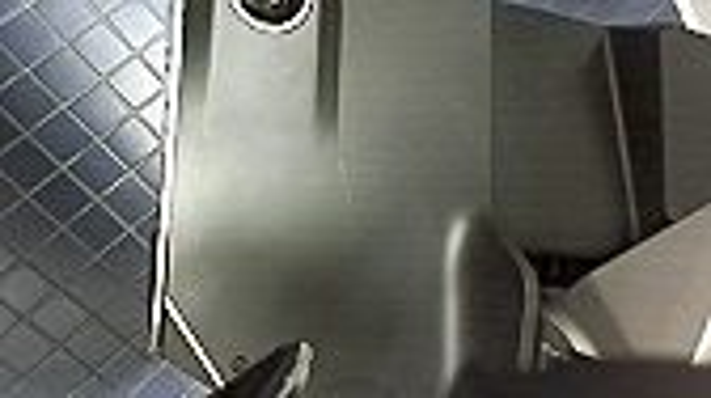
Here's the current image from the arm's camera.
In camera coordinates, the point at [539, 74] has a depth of 36.3cm.
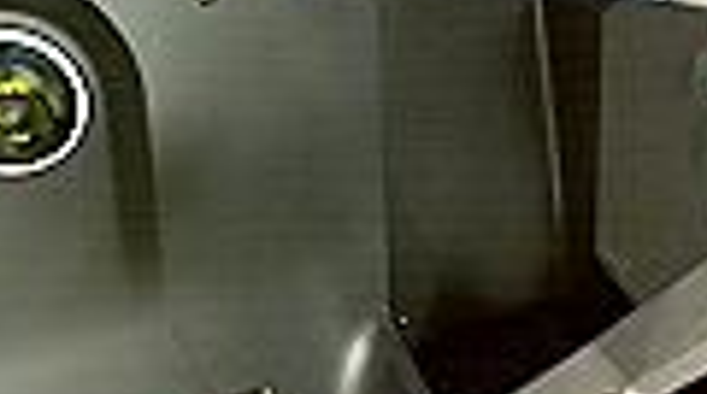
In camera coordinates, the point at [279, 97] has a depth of 25.4cm.
